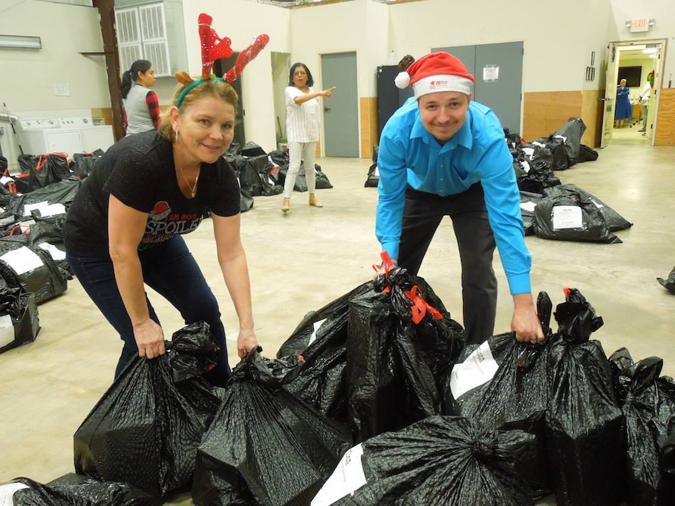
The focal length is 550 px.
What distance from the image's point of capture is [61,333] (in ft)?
8.70

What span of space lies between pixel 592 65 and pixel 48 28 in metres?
8.23

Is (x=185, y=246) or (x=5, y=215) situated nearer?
(x=185, y=246)

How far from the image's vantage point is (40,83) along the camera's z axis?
7.35 meters

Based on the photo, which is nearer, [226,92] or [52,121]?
[226,92]

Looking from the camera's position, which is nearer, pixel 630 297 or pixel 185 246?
pixel 185 246

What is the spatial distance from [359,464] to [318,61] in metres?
9.56

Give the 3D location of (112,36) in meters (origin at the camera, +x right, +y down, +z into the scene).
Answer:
(-3.27, -3.15, 7.95)

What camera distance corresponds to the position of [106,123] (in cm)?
830

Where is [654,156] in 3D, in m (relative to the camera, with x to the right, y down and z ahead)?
(4.87, -1.48, 8.41)

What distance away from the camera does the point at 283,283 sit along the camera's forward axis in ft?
10.6

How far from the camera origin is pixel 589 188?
6.01 metres

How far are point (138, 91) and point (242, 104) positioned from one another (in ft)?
16.0

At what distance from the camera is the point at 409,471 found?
1.05 metres

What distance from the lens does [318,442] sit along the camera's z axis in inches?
53.7

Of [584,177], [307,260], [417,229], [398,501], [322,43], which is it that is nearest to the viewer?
[398,501]

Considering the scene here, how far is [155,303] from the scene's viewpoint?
2.98 m

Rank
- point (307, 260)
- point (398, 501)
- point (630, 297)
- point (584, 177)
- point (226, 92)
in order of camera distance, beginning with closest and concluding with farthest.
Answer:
point (398, 501) → point (226, 92) → point (630, 297) → point (307, 260) → point (584, 177)

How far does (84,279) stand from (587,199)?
11.6ft

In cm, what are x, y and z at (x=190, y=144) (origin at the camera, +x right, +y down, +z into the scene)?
(-35, -26, 129)

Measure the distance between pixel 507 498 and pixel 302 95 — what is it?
4410mm

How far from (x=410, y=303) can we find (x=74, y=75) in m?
7.90

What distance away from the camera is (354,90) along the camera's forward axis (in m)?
9.78
